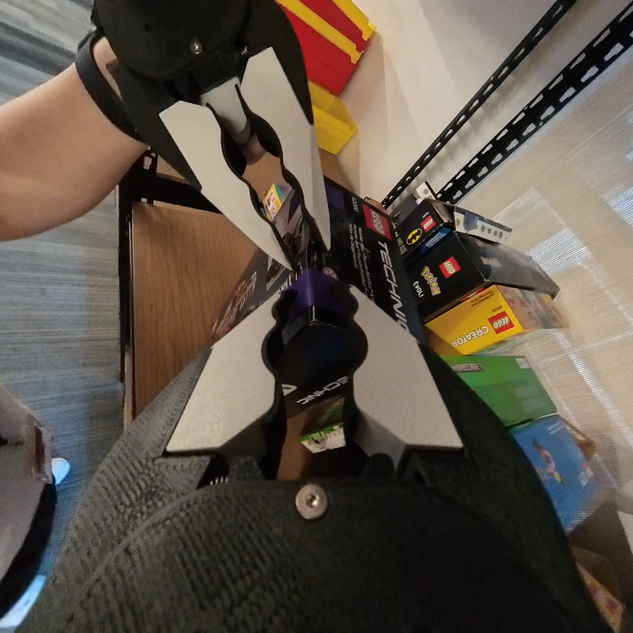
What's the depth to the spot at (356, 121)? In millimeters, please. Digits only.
864
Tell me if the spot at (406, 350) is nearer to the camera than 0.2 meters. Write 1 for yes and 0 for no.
1
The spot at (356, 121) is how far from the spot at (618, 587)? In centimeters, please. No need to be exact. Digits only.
112
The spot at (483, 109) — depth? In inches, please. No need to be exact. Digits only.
22
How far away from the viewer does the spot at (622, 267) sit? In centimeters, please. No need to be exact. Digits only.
42
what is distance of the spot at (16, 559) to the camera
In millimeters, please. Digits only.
346
